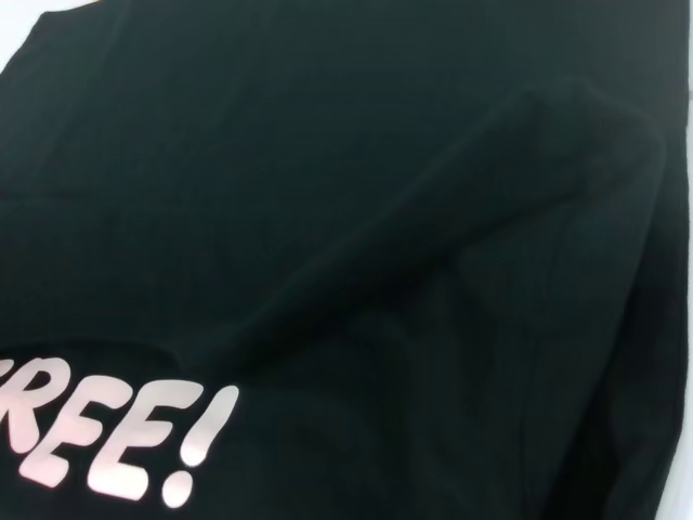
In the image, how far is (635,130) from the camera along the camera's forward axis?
299 millimetres

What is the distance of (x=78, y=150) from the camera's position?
45.5 cm

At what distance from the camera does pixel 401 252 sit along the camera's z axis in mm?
298

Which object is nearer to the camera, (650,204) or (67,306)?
(650,204)

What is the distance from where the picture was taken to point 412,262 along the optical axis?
29.7cm

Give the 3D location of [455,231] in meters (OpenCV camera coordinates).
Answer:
(0.046, -0.014, 0.297)

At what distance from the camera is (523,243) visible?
0.290 metres

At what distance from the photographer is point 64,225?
15.96 inches

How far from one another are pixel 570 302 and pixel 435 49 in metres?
0.188

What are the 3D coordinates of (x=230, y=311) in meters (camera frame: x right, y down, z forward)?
(-0.060, 0.024, 0.319)

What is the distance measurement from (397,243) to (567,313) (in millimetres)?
80

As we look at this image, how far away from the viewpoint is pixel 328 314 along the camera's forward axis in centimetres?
29.7

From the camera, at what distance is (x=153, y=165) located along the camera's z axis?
413 mm

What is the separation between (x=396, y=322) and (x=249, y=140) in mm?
168

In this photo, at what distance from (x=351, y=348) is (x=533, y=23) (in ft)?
0.699

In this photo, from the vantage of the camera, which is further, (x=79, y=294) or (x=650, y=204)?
(x=79, y=294)

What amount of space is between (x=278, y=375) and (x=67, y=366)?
0.387 feet

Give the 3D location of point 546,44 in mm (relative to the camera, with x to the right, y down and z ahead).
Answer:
(103, -115, 353)

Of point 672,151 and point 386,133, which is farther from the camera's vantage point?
point 386,133

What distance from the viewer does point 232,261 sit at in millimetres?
338

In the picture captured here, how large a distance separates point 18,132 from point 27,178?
0.223ft
